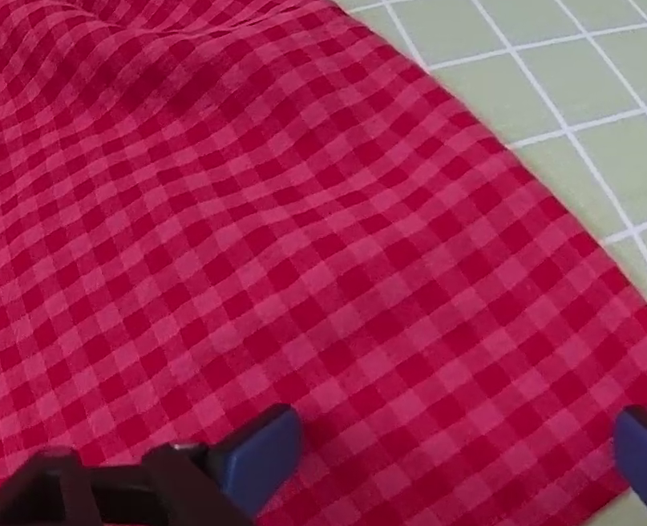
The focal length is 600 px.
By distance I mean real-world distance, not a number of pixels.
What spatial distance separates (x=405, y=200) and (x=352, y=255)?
2.6 cm

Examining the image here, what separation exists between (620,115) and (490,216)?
0.083m

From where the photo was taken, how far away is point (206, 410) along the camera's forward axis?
6.54 inches

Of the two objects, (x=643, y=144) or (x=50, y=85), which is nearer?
(x=643, y=144)

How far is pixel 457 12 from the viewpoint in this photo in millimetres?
242

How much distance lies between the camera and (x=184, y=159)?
0.683ft

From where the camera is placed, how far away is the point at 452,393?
0.161m

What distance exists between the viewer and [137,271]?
0.190 meters

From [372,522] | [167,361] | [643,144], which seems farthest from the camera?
[643,144]

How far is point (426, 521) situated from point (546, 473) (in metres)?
0.035

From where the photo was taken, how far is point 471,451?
0.498ft

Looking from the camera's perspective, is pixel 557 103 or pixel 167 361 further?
pixel 557 103

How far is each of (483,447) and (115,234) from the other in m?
0.136

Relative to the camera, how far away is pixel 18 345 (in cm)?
18.4

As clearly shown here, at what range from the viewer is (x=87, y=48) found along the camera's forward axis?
0.216 meters

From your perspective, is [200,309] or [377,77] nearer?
[200,309]

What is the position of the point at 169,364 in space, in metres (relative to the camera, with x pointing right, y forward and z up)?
(-0.047, 0.174, -0.029)

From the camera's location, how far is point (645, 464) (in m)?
0.101

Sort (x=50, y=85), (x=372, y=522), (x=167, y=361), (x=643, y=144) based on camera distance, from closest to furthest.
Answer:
(x=372, y=522), (x=167, y=361), (x=643, y=144), (x=50, y=85)

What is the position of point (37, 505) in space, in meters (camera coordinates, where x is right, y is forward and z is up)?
(-0.048, 0.083, -0.037)

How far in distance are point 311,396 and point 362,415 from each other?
0.015m

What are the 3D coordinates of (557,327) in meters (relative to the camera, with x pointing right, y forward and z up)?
(0.067, 0.162, -0.019)

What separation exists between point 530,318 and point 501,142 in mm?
72
